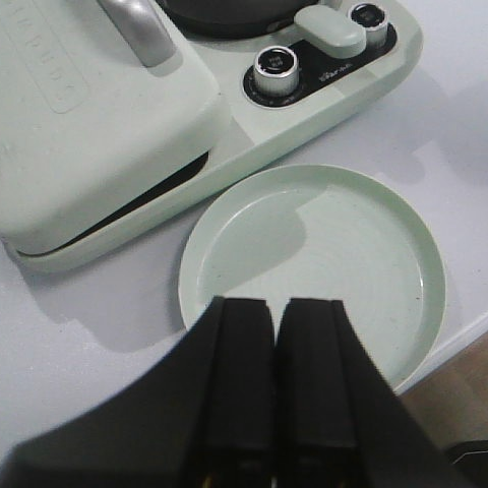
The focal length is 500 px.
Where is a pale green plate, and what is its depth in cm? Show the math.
Position in the image: (316, 231)
Edge pixels: (195, 227), (444, 300)
Span in the image = √((444 − 195)² + (300 − 227)²) = 259 px
Actual span ≈ 18.1 cm
Depth = focal length × actual span / span in the image = 500 × 18.1 / 259 = 34.9 cm
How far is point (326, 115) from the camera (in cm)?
37.6
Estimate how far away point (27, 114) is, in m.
0.307
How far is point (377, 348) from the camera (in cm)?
33.4
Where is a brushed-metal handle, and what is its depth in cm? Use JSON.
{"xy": [138, 22], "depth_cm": 28.8}
